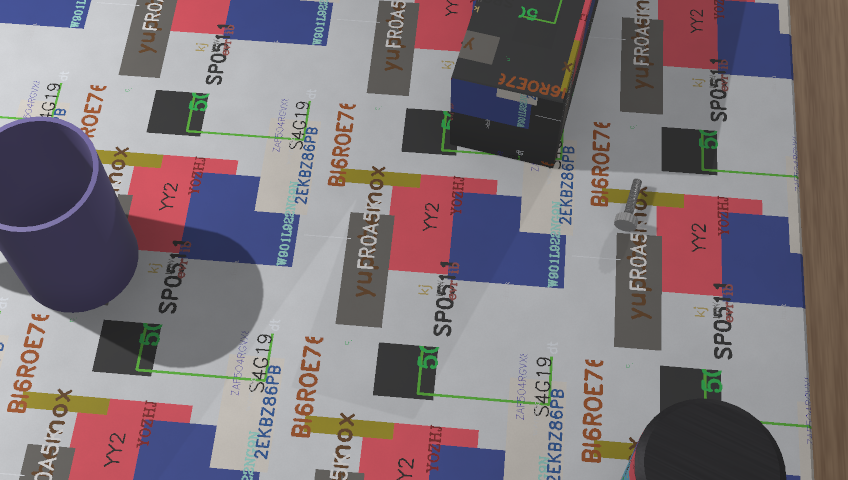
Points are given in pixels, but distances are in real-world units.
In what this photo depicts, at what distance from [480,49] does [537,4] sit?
0.163 ft

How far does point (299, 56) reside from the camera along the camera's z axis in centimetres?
86.1

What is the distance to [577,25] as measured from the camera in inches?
30.54

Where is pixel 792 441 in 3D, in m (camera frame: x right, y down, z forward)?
(0.215, 0.117, 0.733)

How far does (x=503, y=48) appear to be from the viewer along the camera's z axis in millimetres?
768

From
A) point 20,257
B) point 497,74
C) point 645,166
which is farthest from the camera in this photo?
point 645,166

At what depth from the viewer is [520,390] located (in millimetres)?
749

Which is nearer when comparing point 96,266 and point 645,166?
point 96,266

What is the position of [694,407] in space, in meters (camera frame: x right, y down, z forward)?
(0.135, 0.084, 0.627)

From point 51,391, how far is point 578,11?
395 mm

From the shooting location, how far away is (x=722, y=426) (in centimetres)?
62.2

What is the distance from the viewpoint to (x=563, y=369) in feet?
2.475

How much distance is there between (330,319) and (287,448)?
8.5cm

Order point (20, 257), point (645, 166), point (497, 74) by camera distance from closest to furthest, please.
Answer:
point (20, 257)
point (497, 74)
point (645, 166)

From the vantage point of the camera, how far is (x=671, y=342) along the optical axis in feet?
2.500

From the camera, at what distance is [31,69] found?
0.858 meters

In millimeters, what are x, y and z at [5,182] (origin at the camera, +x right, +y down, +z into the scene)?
(-246, -34, 740)

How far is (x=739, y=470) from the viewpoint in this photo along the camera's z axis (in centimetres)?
61.2

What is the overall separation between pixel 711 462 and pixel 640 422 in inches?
4.94

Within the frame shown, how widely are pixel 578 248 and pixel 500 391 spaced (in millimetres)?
108

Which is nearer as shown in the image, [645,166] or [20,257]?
[20,257]
